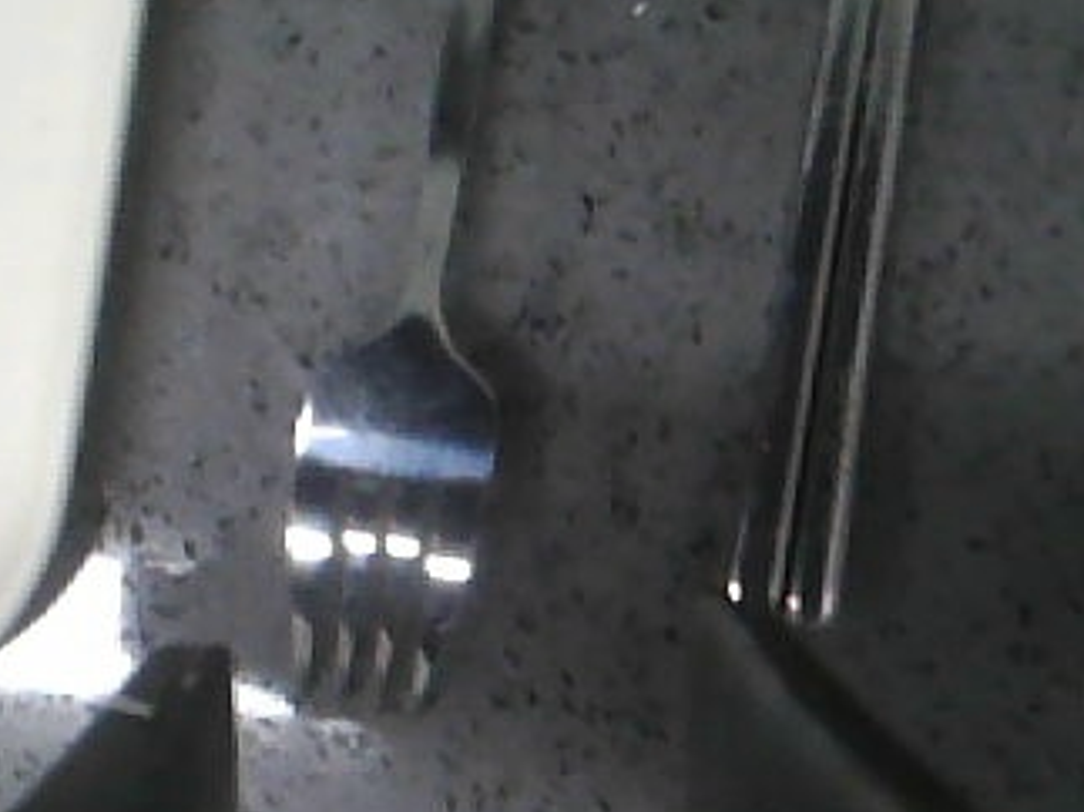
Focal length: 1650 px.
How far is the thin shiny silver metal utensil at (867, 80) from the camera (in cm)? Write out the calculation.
True span ~ 1.1 cm
Opposite edges: (817, 72), (903, 86)
Apparent span = sqrt((903 - 817)**2 + (86 - 72)**2) = 87 px
Distance from the camera = focal length * true span / apparent span = 1650 * 1.1 / 87 = 20.9 cm
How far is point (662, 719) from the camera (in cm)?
21.5
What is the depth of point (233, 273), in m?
0.22
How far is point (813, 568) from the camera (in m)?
0.21
